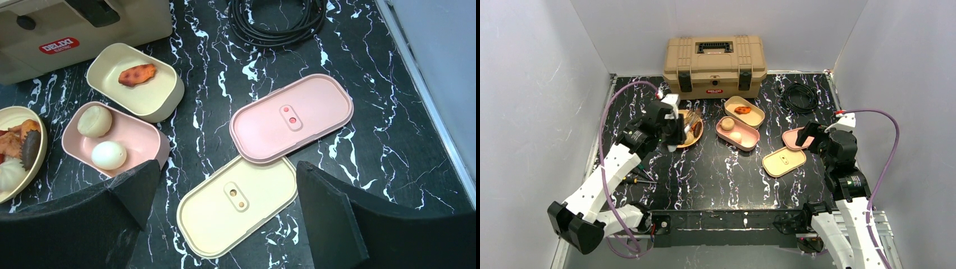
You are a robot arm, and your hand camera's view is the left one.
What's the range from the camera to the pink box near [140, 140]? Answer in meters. 0.423 meters.
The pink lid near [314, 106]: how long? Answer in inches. 7.3 inches.
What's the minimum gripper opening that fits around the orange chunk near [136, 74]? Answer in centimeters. 3.5 centimeters.
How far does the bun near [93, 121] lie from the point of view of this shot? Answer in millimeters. 410 millimeters.
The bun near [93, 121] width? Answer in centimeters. 5.5 centimeters.
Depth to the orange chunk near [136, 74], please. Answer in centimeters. 44.9 centimeters.
